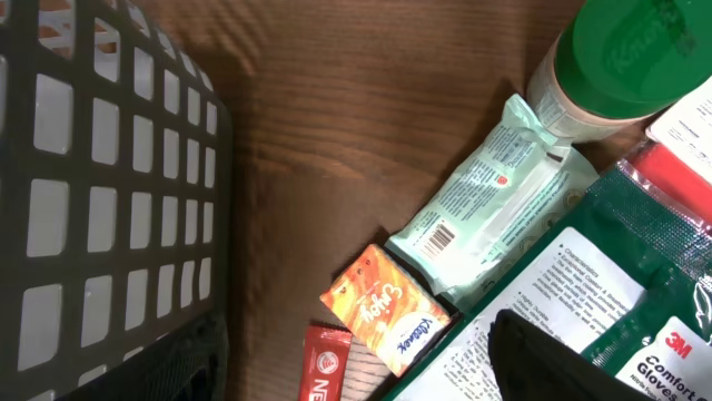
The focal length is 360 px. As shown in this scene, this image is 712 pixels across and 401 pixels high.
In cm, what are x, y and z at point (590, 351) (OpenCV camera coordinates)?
(14.1, 9.3, 22.1)

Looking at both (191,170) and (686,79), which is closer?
(686,79)

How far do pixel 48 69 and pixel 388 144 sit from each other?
0.206 metres

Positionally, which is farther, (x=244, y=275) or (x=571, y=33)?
(x=244, y=275)

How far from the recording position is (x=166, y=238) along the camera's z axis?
205 millimetres

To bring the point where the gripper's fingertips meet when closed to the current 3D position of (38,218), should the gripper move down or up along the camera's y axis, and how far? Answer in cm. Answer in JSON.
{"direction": "up", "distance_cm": 2.7}

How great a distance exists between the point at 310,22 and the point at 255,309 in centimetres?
24.5

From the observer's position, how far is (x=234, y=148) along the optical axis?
30.5 cm

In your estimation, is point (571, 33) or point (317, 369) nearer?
point (571, 33)

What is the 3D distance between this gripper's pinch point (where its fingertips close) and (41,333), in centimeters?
12.4

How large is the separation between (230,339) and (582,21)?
309 millimetres

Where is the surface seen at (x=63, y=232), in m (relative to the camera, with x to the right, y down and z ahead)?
(-0.118, 0.012, 0.141)

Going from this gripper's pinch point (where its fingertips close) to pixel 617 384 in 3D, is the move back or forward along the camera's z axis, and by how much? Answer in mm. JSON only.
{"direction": "back", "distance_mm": 36}

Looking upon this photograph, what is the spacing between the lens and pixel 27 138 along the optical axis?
0.418ft

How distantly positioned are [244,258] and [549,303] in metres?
0.223

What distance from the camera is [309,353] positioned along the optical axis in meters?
0.266

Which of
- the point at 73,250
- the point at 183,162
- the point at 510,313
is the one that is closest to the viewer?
the point at 510,313

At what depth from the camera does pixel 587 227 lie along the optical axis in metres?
0.231

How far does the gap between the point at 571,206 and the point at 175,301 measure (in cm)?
25.5

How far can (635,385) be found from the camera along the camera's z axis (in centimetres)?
21.0

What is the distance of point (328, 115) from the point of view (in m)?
0.298

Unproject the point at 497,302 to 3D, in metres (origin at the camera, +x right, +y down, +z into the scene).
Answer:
(0.090, 0.067, 0.239)

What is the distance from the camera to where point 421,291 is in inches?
9.51

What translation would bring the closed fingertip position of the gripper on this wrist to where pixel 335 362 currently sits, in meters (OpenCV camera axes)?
(-0.018, 0.084, 0.168)

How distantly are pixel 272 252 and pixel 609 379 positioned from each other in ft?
0.828

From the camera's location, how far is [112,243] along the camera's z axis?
16.6cm

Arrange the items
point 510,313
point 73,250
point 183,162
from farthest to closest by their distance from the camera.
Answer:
point 183,162 > point 73,250 > point 510,313
